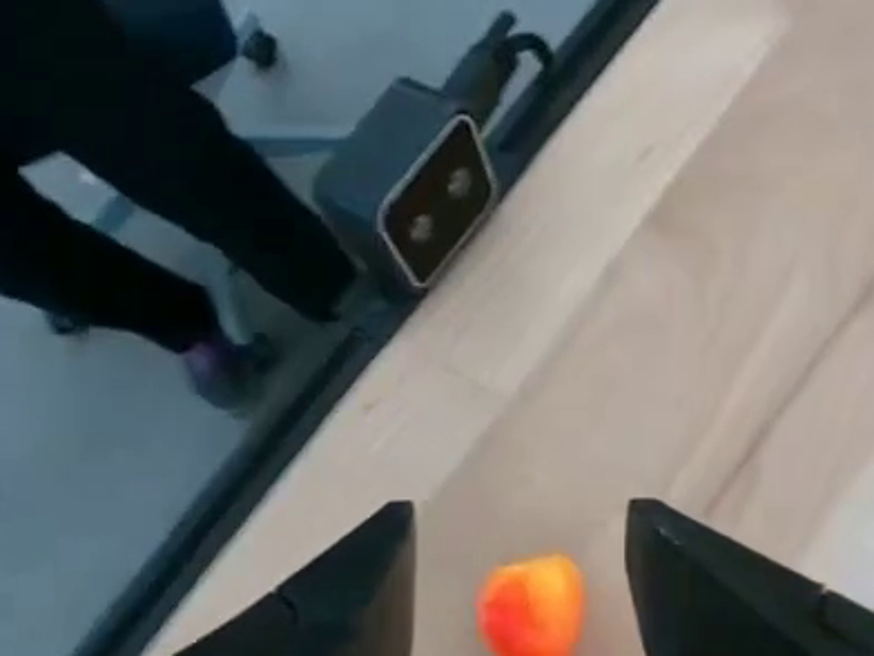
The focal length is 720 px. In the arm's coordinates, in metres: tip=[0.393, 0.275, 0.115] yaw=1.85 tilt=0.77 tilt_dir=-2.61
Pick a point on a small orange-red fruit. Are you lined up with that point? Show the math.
Small orange-red fruit: pixel (529, 621)
Spot straight below the gripper: (567, 593)
Offset right in the image ~ -0.010 m
Offset up in the image ~ -0.006 m
Image right, in the arm's axes = (cos(yaw), sin(yaw)) = (cos(1.85), sin(1.85)) = (-0.276, 0.961)
Image up, in the arm's axes = (-sin(yaw), cos(yaw)) = (-0.961, -0.276)
Move = offset right * image right + offset up * image up = -0.010 * (-0.276, 0.961) + (-0.006) * (-0.961, -0.276) = (0.009, -0.008) m
Goal = tip + move = (0.393, 0.275) + (0.009, -0.008) = (0.402, 0.267) m
Distance to move = sqrt(0.009**2 + (-0.008)**2) = 0.012 m
Lined up (within 0.02 m)? 0.012 < 0.02, so yes
